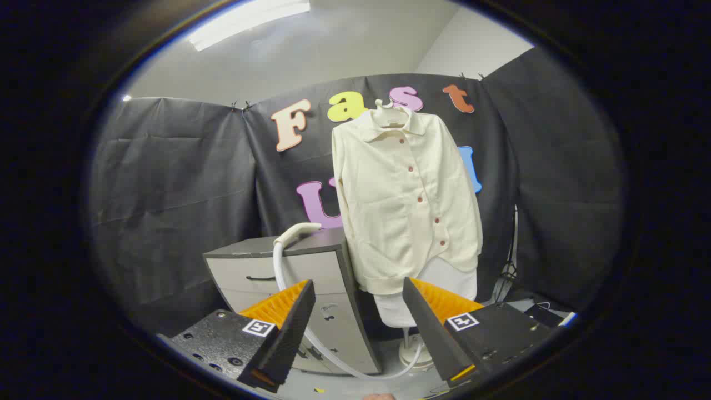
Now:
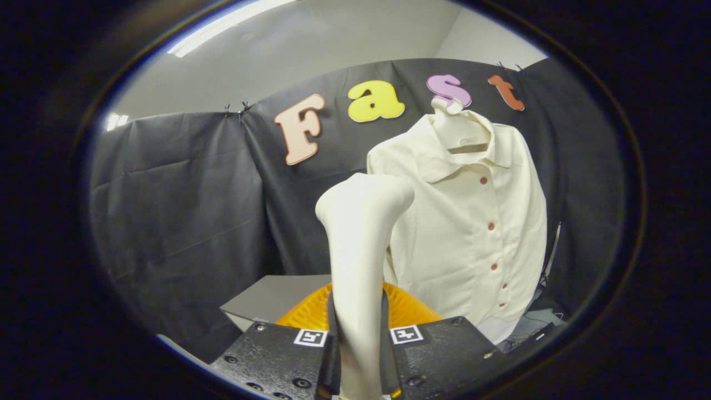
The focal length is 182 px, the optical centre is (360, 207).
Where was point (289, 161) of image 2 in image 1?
[278, 148]
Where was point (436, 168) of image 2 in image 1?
[370, 134]
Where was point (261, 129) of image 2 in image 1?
[258, 124]
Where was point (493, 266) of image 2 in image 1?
[419, 199]
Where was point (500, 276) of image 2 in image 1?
[428, 208]
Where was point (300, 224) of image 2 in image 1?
[281, 200]
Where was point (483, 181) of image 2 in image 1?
[401, 141]
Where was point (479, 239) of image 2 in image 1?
[402, 176]
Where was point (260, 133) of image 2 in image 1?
[257, 127]
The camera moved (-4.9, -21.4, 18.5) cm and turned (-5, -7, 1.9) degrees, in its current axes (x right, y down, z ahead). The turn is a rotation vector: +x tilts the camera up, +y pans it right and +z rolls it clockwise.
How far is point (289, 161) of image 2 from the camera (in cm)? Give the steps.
Same point in image 1: (278, 148)
Lens distortion: too large to triangulate
Estimated depth ≈ 75.4 cm
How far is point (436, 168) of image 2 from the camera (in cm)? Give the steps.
Same point in image 1: (370, 134)
Lens distortion: too large to triangulate
Estimated depth ≈ 28.4 cm
